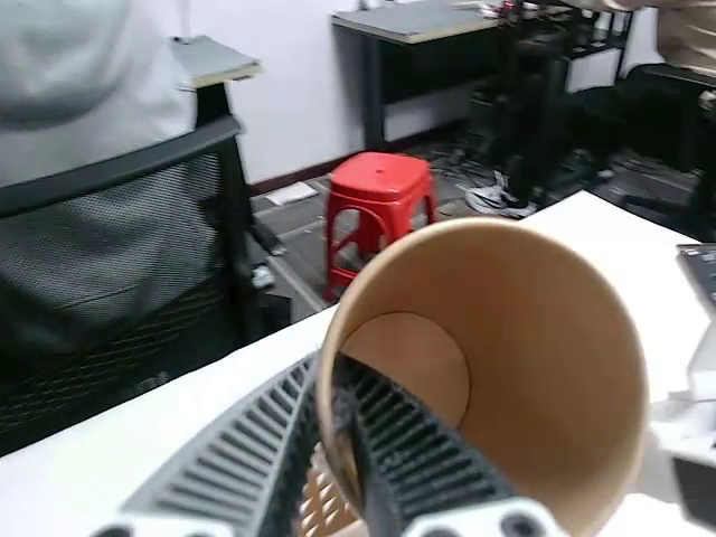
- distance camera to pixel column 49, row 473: 420 mm
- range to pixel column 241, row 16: 1876 mm
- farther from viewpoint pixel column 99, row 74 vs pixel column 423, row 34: pixel column 423, row 34
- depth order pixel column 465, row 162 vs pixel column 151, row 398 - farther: pixel column 465, row 162
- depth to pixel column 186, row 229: 669 mm
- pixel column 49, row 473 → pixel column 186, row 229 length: 334 mm
